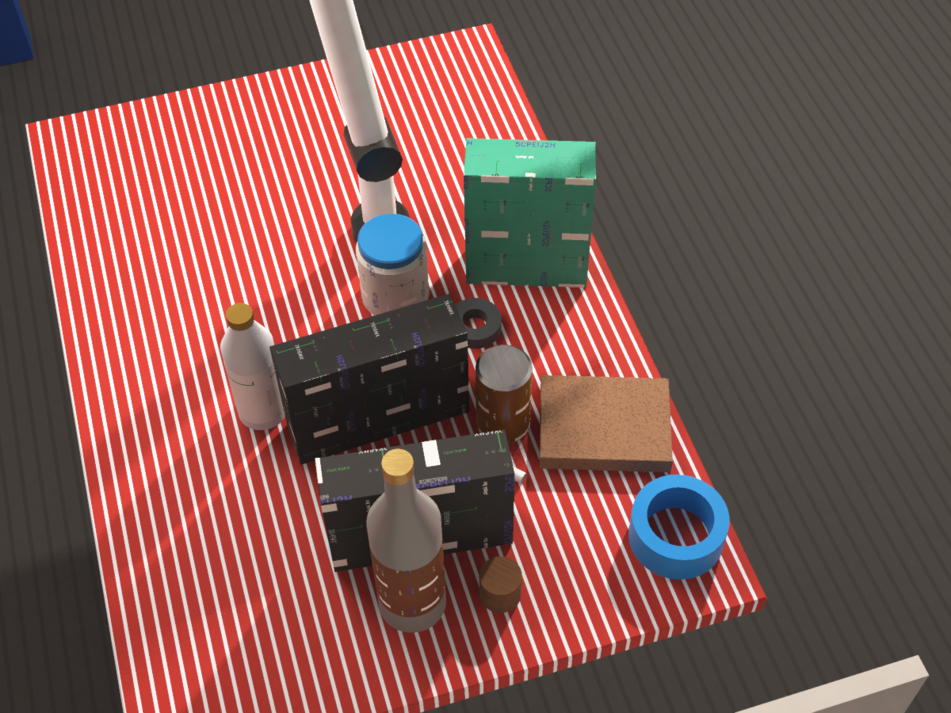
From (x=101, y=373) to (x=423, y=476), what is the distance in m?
0.511

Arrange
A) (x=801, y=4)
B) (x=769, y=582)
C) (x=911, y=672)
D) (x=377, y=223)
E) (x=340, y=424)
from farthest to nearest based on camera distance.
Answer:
(x=801, y=4), (x=769, y=582), (x=377, y=223), (x=340, y=424), (x=911, y=672)

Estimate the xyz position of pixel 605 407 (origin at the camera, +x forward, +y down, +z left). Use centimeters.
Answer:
(165.8, 6.2, -15.7)

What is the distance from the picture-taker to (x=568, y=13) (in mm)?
3238

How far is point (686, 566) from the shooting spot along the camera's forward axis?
152.4cm

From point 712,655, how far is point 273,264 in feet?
3.362

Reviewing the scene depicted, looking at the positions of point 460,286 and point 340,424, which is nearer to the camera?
point 340,424

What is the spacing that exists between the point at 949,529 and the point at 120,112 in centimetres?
157.3

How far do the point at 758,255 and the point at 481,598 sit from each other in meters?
1.470

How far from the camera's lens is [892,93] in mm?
3070

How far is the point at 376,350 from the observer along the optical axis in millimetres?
1539

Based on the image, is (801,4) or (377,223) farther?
(801,4)

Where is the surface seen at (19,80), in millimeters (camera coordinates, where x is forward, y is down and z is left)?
(3122, -632, 1043)

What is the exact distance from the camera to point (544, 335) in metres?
1.754

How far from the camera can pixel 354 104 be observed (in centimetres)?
162.6

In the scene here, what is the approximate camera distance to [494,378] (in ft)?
5.141

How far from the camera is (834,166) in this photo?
2.939 m
